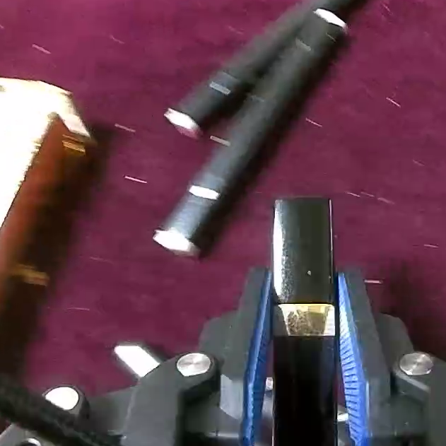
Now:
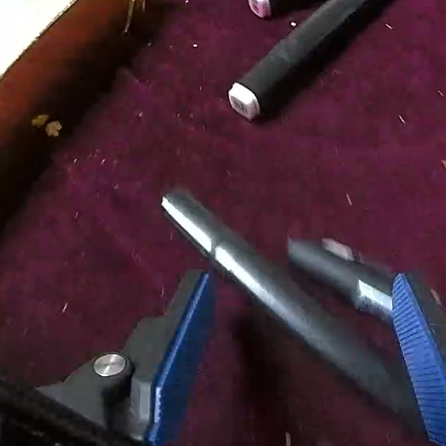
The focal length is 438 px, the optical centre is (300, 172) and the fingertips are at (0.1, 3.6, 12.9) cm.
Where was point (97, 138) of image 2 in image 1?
[65, 288]
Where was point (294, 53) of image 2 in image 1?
[213, 182]
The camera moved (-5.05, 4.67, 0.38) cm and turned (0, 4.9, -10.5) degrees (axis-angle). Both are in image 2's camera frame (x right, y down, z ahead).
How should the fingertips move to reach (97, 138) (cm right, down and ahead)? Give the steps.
In image 1: (65, 288)
Lens distortion: too large to triangulate
Depth ≈ 17.5 cm
Right of the camera ≈ -8.8 cm
Down from the camera ≈ -1.5 cm
Offset = (right, down, depth) - fingertips = (-8.8, -1.5, 17.5) - (0.1, 3.6, 12.9) = (-8.9, -5.1, 4.6) cm
If I closed now, would that point be between the fingertips? no
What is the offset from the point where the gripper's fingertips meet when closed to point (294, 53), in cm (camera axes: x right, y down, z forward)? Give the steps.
In image 1: (213, 182)
Lens distortion: small
With the camera's turn undone = (213, 182) rotated by (0, -4.9, 10.5) degrees = (173, 162)
Disparity in x = 173 - 294 = -121 px
Pixels from centre = 173 - 300 = -127 px
Depth = (focal length · move right - pixels from centre · move ahead) / disparity = (438 · (-5.05) - (-127) · 0.38) / (-121) = (-2211.9 - (-48.26)) / (-121) = -2163.64 / (-121) = 17.9 cm
Right of the camera = (x - centre x) · depth / focal length = (294 - 300) · 17.9 / 438 = -0.2 cm
Down from the camera = (y - centre y) · depth / focal length = (53 - 172) · 17.9 / 438 = -4.9 cm
Offset = (right, down, depth) - fingertips = (-0.2, -4.9, 17.9) - (0.1, 3.6, 12.9) = (-0.3, -8.5, 5.0) cm
If I closed now, would that point be between the fingertips? no
